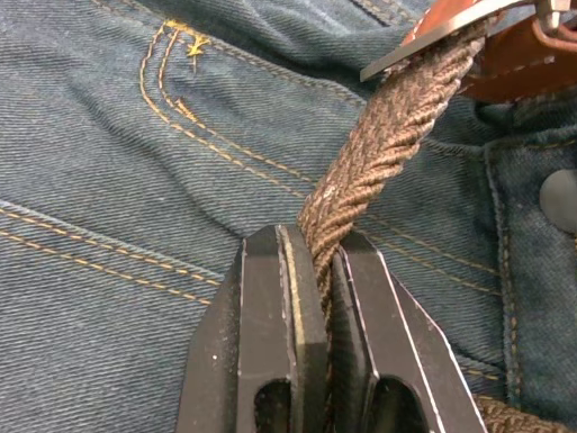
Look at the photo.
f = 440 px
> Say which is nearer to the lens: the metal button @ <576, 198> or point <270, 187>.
The metal button @ <576, 198> is the nearer one.
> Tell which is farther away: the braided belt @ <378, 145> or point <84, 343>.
Point <84, 343>, by depth.
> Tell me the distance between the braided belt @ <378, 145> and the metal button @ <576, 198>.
They're about 56 mm apart.
